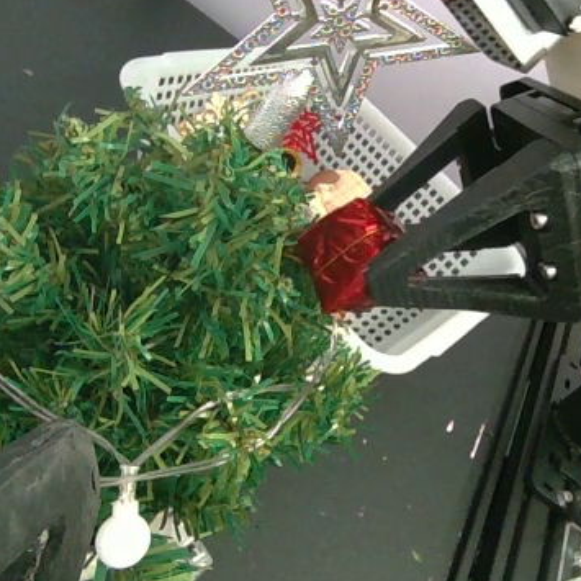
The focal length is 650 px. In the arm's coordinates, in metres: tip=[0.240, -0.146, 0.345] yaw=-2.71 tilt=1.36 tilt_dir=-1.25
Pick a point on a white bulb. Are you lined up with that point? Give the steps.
White bulb: pixel (121, 542)
Spot straight below the gripper: below the picture
Offset right in the picture ≈ -0.020 m
Offset up in the picture ≈ 0.033 m
Picture right, in the arm's axes = (cos(yaw), sin(yaw)) = (cos(-2.71), sin(-2.71)) = (-0.908, -0.418)
Picture up, in the arm's axes = (-sin(yaw), cos(yaw)) = (0.418, -0.908)
Move = offset right · picture right + offset up · picture up = -0.020 · (-0.908, -0.418) + 0.033 · (0.418, -0.908) = (0.032, -0.022) m
Goal = tip + move = (0.240, -0.146) + (0.032, -0.022) = (0.272, -0.168) m
Distance to move = √(0.032² + (-0.022)²) = 0.039 m
Lined up (within 0.02 m)? 0.039 ≥ 0.02, so no
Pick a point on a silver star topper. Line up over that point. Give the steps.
Silver star topper: pixel (342, 18)
Spot straight below the gripper: below the picture
Offset right in the picture ≈ -0.018 m
Offset up in the picture ≈ 0.124 m
Picture right, in the arm's axes = (cos(yaw), sin(yaw)) = (cos(-2.71), sin(-2.71)) = (-0.908, -0.418)
Picture up, in the arm's axes = (-sin(yaw), cos(yaw)) = (0.418, -0.908)
Move = offset right · picture right + offset up · picture up = -0.018 · (-0.908, -0.418) + 0.124 · (0.418, -0.908) = (0.068, -0.105) m
Goal = tip + move = (0.240, -0.146) + (0.068, -0.105) = (0.308, -0.251) m
Distance to move = √(0.068² + (-0.105)²) = 0.125 m
Lined up before moving (within 0.02 m)? 0.125 ≥ 0.02, so no
